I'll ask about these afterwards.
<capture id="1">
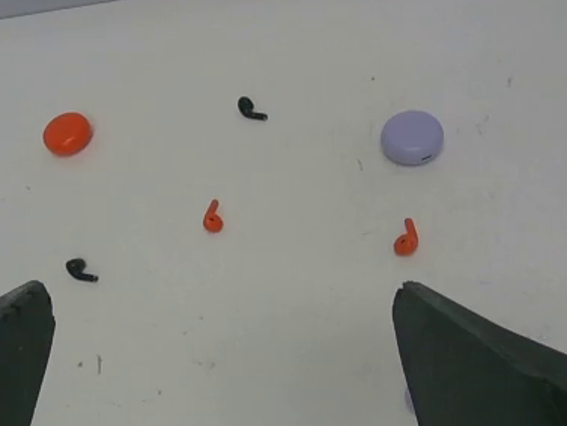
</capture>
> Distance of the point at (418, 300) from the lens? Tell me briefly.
Roughly 13.5 centimetres.
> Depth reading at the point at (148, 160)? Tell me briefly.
Approximately 54.8 centimetres.
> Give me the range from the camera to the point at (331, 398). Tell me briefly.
Close to 39.2 centimetres.
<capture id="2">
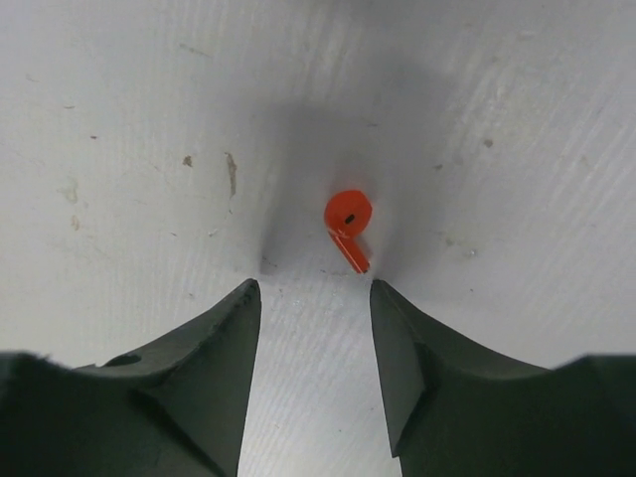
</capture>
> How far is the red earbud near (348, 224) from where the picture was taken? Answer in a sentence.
The camera is 13.3 centimetres from the red earbud near (348, 224).
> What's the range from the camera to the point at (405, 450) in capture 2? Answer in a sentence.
The point at (405, 450) in capture 2 sits about 9.4 centimetres away.
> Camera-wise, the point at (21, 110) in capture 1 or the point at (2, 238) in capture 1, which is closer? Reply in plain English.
The point at (2, 238) in capture 1, by the look of it.
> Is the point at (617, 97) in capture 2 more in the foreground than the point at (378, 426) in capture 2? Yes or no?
Yes.
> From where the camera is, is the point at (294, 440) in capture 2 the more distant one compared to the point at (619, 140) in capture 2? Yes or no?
Yes.
